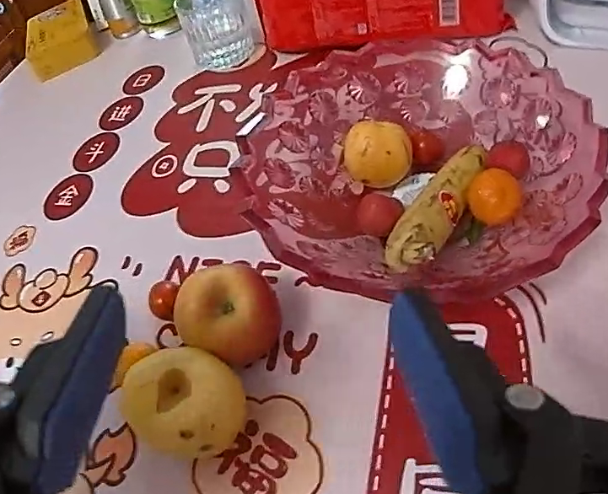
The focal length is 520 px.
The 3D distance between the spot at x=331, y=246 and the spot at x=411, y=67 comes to 19.4 centimetres.
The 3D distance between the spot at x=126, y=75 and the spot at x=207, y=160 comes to 23.9 centimetres.
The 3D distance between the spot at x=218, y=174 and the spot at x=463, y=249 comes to 23.2 centimetres.
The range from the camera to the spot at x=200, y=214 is 43.8 centimetres.
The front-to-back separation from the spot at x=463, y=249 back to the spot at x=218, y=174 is 11.0 centimetres.
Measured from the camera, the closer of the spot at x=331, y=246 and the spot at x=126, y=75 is the spot at x=331, y=246.
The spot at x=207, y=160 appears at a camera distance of 48.2 centimetres.
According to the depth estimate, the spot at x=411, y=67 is 43.7 centimetres from the camera.
